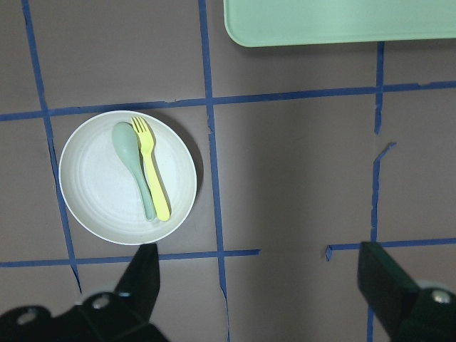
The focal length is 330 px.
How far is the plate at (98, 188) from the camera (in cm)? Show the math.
Real span ≈ 19.8 cm
Edge pixels: (59, 177), (196, 177)
Apparent span = 196 - 59 = 137 px
Distance = focal length · real span / apparent span = 330 · 19.8 / 137 = 47.7 cm
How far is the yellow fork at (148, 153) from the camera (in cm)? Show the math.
Real span ≈ 15.8 cm
Edge pixels: (139, 117), (166, 220)
Apparent span = √((166 - 139)² + (220 - 117)²) = 106 px
Distance = focal length · real span / apparent span = 330 · 15.8 / 106 = 49.2 cm
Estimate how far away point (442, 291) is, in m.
0.100
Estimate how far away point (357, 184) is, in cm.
49.8
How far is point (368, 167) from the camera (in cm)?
49.2
